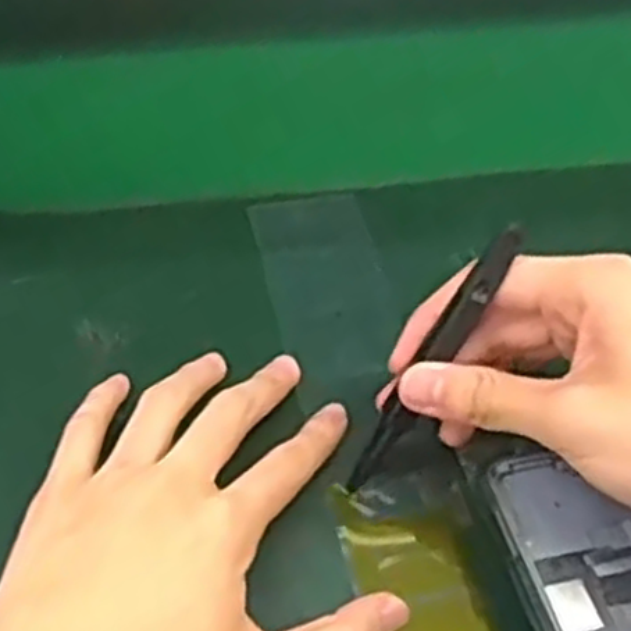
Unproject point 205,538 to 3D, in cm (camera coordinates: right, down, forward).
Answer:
(-3.5, 7.0, 31.1)

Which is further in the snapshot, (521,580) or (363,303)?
(363,303)

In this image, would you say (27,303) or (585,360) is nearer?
(585,360)

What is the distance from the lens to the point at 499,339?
0.36m

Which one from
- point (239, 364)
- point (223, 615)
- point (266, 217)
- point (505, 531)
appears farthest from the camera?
point (266, 217)

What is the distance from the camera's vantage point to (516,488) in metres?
0.35

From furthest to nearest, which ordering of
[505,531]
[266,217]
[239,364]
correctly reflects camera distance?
[266,217] → [239,364] → [505,531]

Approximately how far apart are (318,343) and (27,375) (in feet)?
0.40

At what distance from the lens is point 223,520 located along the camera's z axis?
31.7cm

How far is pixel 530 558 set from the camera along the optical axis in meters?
0.34

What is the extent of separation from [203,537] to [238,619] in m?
0.03

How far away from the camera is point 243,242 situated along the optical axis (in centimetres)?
44.5

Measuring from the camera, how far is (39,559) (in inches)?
12.02

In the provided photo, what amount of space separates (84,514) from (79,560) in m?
0.02

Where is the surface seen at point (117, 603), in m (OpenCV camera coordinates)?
(-0.059, 0.086, 0.291)

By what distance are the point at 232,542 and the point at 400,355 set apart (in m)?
0.09

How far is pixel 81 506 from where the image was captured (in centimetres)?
31.9

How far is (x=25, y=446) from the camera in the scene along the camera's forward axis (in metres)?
0.37

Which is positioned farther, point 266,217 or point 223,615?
point 266,217

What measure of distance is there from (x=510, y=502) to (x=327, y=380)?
9.4cm

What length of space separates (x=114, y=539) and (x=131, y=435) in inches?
1.77

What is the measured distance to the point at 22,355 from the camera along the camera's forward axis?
1.299ft

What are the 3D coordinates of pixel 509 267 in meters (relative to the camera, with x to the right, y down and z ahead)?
(0.065, -0.016, 0.343)
